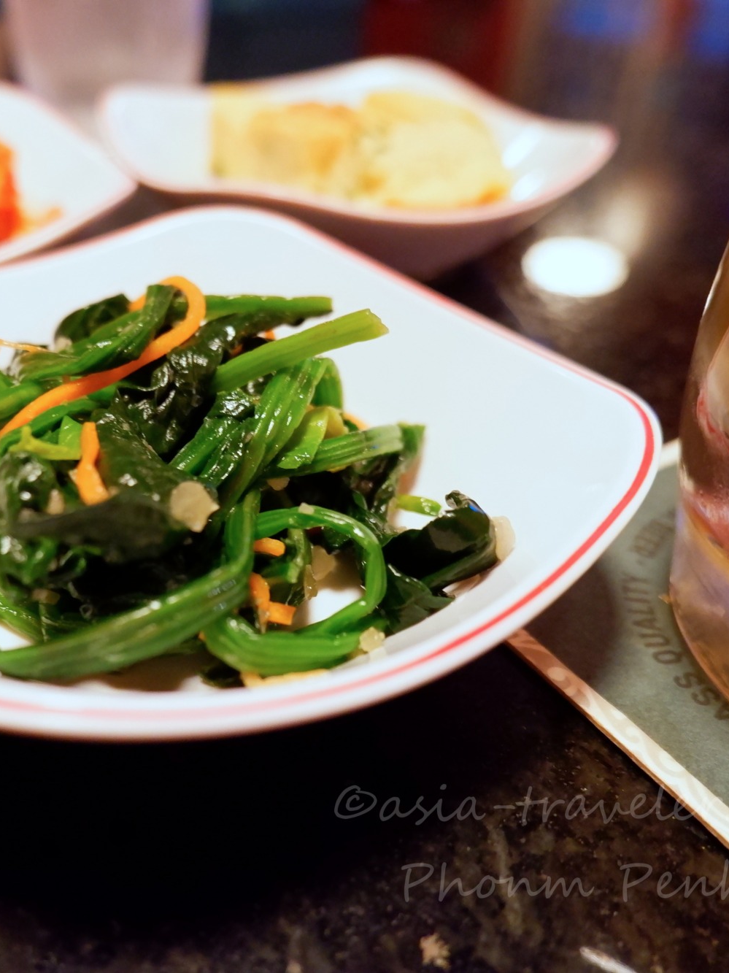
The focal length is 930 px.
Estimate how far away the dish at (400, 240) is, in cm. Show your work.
Endpoints: (116, 85), (537, 218)
True size ~ 12.6 cm
Size in the image = sqrt((537 - 116)**2 + (218 - 85)**2) = 442 px
Depth = focal length * true size / size in the image = 930 * 12.6 / 442 = 26.5 cm
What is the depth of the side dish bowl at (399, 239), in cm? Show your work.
Endpoints: (110, 89), (534, 223)
True size ~ 12.7 cm
Size in the image = sqrt((534 - 110)**2 + (223 - 89)**2) = 445 px
Depth = focal length * true size / size in the image = 930 * 12.7 / 445 = 26.5 cm
